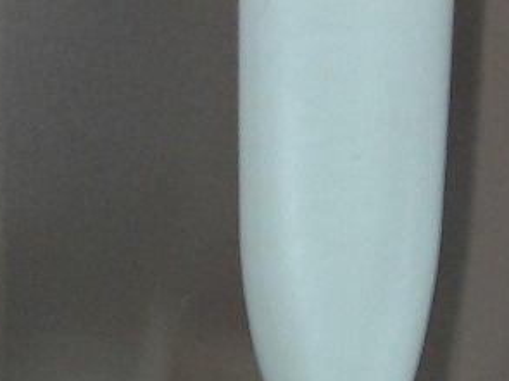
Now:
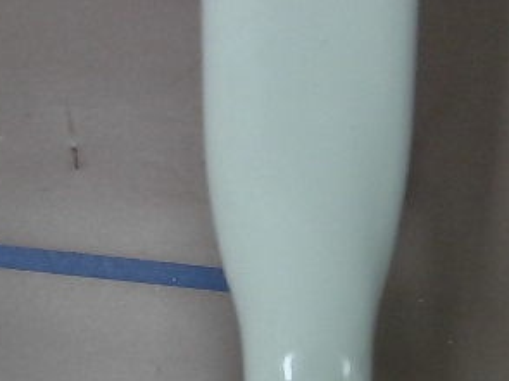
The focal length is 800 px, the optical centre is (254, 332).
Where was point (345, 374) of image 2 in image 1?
moved
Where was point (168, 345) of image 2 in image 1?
out of view
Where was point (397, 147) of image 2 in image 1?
moved
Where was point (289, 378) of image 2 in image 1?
moved
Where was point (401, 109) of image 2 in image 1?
moved
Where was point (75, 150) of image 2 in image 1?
out of view
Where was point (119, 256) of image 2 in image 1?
out of view
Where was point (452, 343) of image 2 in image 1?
out of view
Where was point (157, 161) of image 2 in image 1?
out of view
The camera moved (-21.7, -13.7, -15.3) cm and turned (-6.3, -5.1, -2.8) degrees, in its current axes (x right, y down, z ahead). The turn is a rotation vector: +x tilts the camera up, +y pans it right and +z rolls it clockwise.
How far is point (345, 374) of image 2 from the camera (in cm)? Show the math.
Same point in image 1: it moved, so can't triangulate
Estimated depth ≈ 14.8 cm
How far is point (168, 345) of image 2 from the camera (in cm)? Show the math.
Same point in image 1: out of view, so can't triangulate
Estimated depth ≈ 35.1 cm
